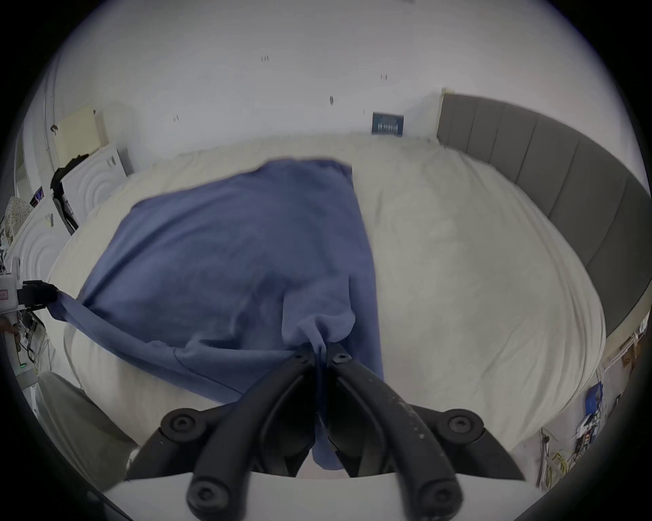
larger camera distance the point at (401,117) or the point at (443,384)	The point at (401,117)
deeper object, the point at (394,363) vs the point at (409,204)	The point at (409,204)
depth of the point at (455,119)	23.1 in
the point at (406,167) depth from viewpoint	17.2 in
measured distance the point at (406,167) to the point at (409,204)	7.7 in
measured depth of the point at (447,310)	7.3 in
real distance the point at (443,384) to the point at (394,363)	2.2 in
